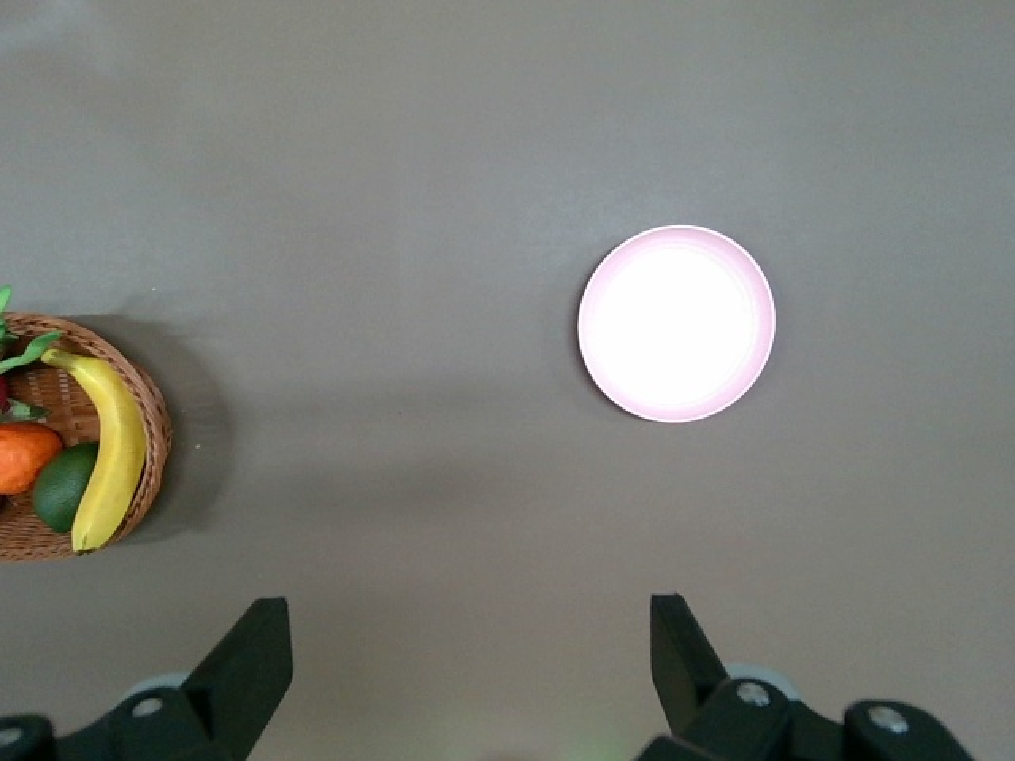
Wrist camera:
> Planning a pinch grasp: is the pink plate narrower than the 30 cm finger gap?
yep
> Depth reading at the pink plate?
Looks like 62.5 cm.
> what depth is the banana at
Its depth is about 58.6 cm.
